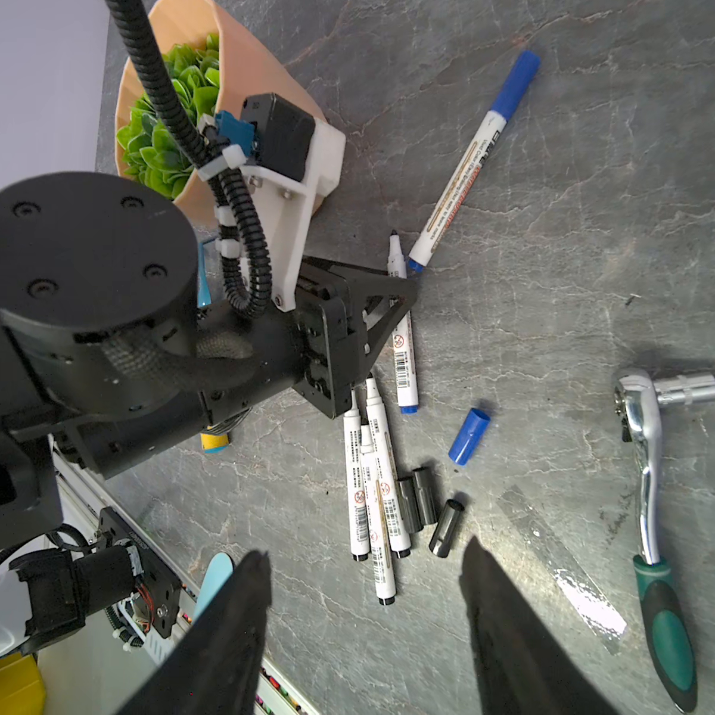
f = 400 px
For the gripper to line itself up with the blue cap at (476, 420), does it need to move left or right?
(1) right
(2) left
(1)
Which horizontal direction must the plant pot at (250, 58) itself travel to be centred in the picture?
(1) right
(2) left
(1)
Within the camera frame, is the plant pot at (250, 58) situated up or down from the blue cap at (476, 420)?
(1) up
(2) down
(1)
